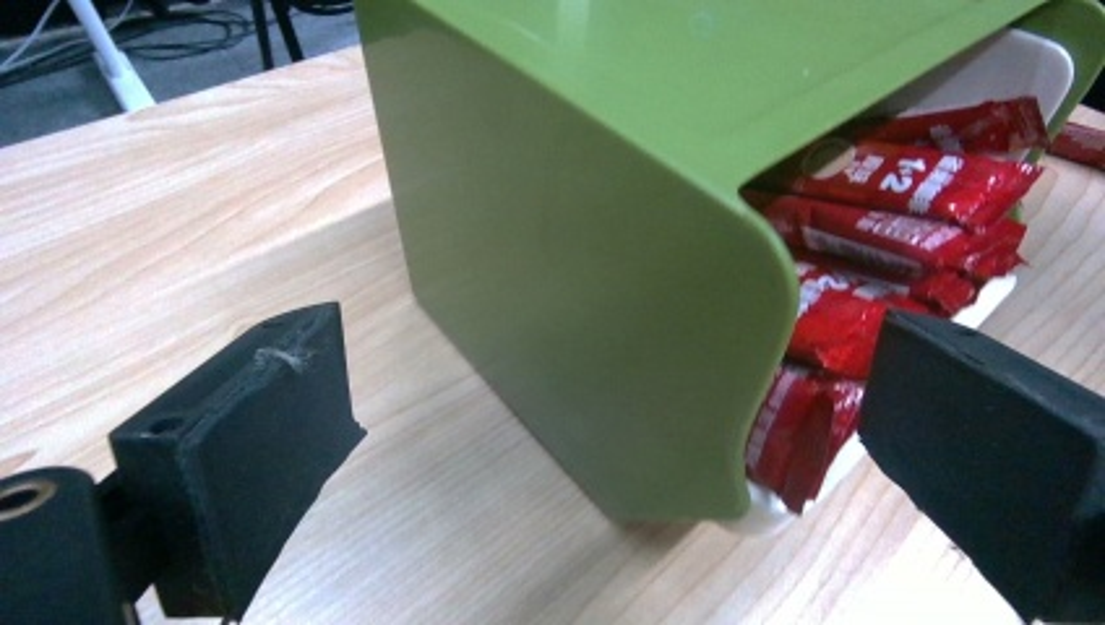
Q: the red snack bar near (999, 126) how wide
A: 12 mm.
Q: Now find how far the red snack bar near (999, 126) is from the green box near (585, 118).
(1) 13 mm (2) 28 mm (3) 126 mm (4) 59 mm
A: 3
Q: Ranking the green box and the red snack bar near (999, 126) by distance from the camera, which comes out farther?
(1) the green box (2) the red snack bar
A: 2
